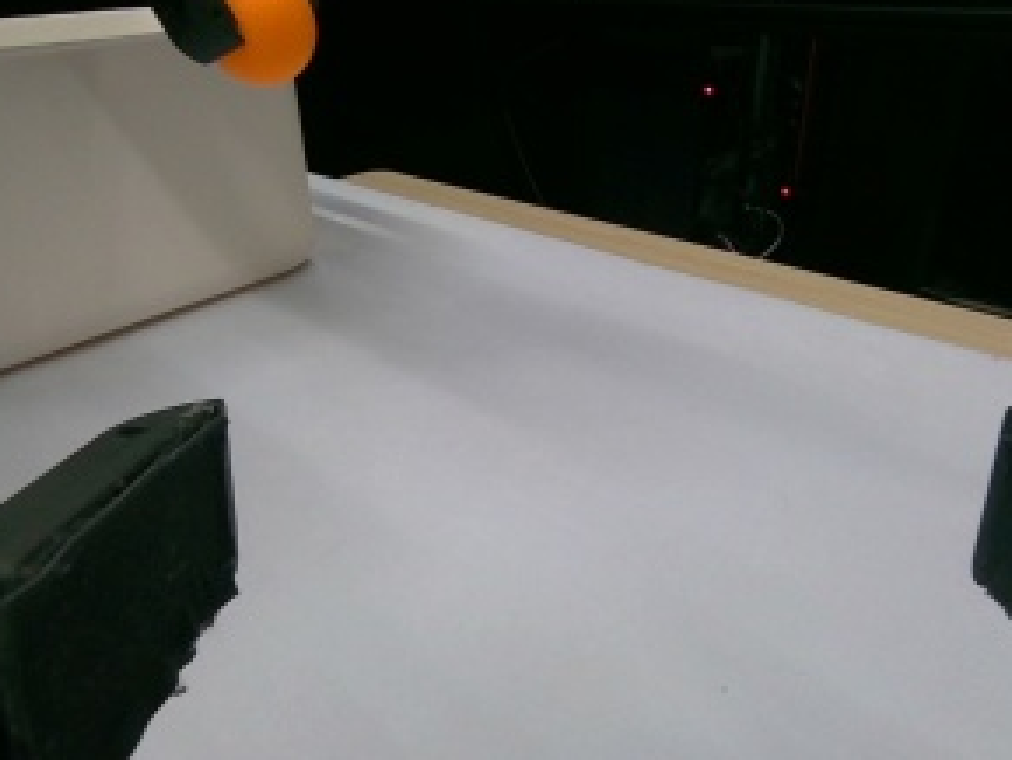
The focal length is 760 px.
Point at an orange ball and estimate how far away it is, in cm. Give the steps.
Position in the image: (267, 1)
Opposite edges: (238, 23), (315, 20)
Size in pixels = sqrt((315 - 238)^2 + (23 - 20)^2) = 77 px
True size: about 2.7 cm
Depth = focal length * true size / size in pixels = 760 * 2.7 / 77 = 26.6 cm
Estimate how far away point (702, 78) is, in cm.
166.9
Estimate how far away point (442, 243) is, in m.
0.53
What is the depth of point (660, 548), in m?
0.26
